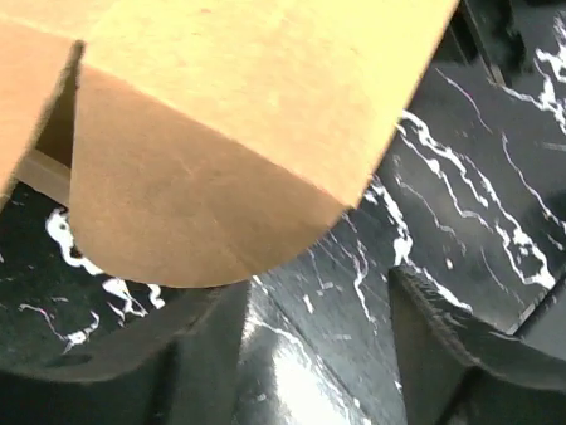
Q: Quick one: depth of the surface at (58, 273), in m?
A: 0.233 m.
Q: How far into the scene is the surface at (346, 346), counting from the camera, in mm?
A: 249 mm.
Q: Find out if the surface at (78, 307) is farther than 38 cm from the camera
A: No.
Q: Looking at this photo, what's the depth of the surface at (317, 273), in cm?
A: 25.7 cm.
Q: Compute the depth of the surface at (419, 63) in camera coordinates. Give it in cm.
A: 9.8 cm.
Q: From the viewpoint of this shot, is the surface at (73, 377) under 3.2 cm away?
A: No.
